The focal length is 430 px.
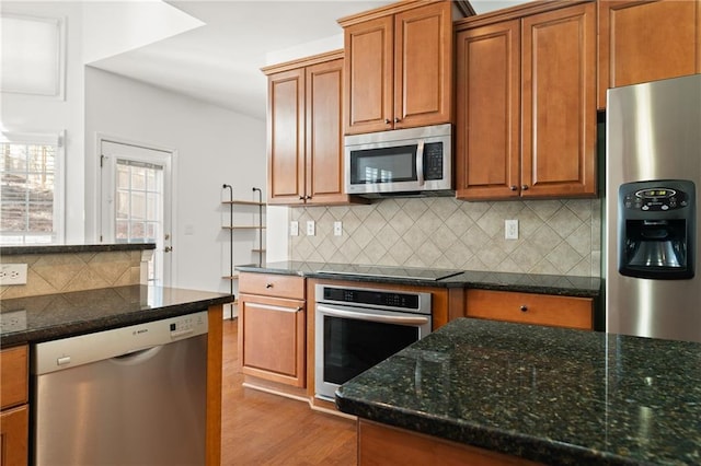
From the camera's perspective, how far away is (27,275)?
5.54 feet

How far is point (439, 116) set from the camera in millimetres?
2645

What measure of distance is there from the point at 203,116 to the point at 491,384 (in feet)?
17.2

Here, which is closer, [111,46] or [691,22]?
[691,22]

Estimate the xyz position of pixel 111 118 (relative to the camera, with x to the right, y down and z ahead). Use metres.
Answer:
(-2.36, -1.13, 4.27)

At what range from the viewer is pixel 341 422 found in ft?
8.76

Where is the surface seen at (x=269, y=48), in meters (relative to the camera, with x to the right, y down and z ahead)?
(-0.69, -1.58, 3.72)

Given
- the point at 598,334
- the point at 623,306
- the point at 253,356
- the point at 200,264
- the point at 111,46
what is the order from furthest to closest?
1. the point at 200,264
2. the point at 111,46
3. the point at 253,356
4. the point at 623,306
5. the point at 598,334

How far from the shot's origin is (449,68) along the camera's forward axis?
261 centimetres

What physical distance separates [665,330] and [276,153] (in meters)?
2.68

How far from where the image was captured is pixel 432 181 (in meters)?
2.66

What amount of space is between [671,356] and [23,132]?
4.96 m

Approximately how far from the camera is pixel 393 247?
10.5 feet

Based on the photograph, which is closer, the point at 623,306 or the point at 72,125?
the point at 623,306

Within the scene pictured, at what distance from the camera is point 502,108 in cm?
254

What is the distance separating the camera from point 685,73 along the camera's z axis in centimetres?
207

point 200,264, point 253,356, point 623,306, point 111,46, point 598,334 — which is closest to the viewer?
point 598,334

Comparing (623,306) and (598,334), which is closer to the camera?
(598,334)

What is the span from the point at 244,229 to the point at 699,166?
16.6 ft

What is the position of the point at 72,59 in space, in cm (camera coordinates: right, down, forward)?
(-264, -165, 412)

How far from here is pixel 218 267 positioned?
5.50m

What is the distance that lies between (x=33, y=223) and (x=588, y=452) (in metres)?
4.81

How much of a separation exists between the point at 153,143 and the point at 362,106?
9.22 ft
